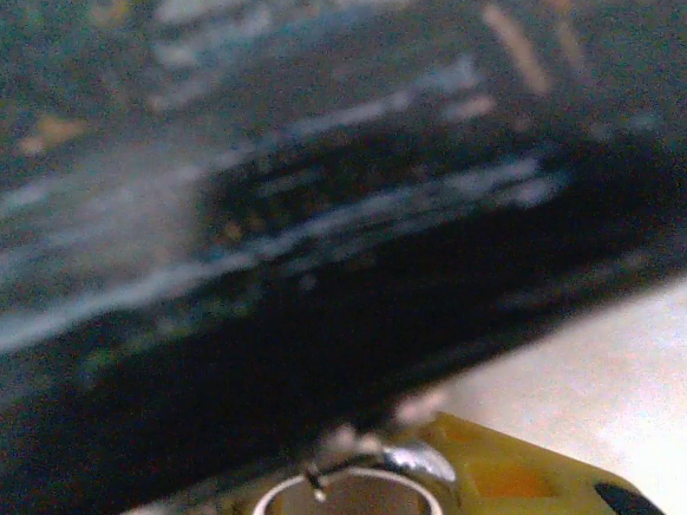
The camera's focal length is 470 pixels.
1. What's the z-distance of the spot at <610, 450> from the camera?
Roughly 9.6 cm from the viewpoint.
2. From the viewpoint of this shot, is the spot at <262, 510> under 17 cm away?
yep
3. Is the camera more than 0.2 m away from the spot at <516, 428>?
nope
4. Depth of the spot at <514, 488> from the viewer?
Approximately 7.3 cm.
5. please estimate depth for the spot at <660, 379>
It's about 9.9 cm away.
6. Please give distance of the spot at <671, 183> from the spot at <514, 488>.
It comes to 5.9 cm.
